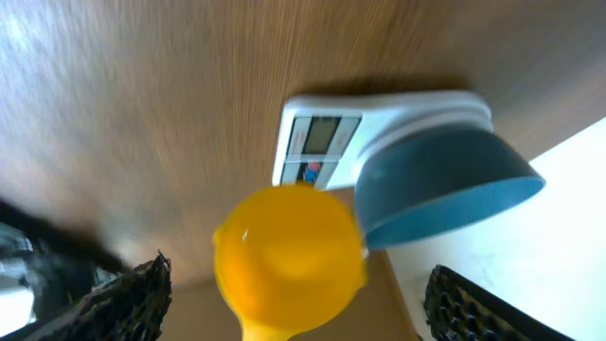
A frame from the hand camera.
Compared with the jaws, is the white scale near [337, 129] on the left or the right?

Right, that's it.

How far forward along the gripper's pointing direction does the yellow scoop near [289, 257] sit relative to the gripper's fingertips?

3.4 cm forward.

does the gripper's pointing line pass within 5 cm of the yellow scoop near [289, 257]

Yep.

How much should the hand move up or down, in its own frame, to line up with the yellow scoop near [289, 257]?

Move the gripper 2.1 cm down.

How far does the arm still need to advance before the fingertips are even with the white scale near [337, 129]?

About 18.1 cm.

